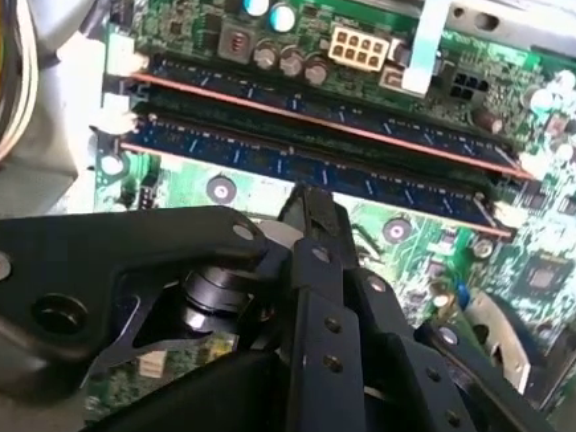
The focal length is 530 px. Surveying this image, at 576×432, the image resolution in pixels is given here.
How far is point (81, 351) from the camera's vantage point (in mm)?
65

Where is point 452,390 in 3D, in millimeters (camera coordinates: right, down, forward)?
(28, 30, 87)

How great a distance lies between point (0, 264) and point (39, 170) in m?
0.160

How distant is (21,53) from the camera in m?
0.191

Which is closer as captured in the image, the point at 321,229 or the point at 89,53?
the point at 321,229

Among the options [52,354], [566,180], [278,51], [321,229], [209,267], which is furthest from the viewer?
[566,180]

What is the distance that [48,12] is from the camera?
0.632 ft

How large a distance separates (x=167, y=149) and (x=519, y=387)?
0.465 feet

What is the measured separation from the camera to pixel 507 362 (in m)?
0.180

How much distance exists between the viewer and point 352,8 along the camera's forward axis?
0.181 metres

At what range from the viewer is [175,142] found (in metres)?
0.179

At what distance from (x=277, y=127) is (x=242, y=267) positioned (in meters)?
0.099

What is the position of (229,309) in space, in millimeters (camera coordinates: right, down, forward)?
(-12, 19, 107)

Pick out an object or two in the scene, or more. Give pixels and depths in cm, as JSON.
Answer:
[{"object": "green motherboard", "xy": [566, 255], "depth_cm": 22.7}]

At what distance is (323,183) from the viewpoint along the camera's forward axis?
18.0 centimetres

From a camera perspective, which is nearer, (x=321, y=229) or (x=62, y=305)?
(x=62, y=305)

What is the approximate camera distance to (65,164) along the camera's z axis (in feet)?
0.714

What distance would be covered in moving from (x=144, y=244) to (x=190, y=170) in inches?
4.82
